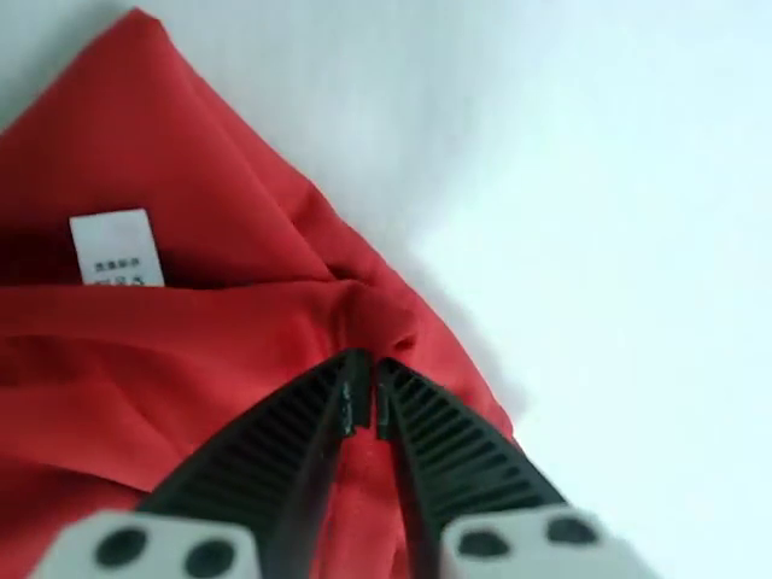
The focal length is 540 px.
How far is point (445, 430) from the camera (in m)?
0.103
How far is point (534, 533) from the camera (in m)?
0.074
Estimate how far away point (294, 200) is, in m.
0.138
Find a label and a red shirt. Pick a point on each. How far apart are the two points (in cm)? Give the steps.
Label: at (117, 249), depth ≈ 12.8 cm
Red shirt: at (180, 337), depth ≈ 13.2 cm
Gap in the image plane ≈ 2.5 cm
Depth gap = 13.2 - 12.8 = 0.4 cm
Total distance = √(gap in the image plane² + depth gap²) = √(2.5² + 0.4²) = 2.5 cm
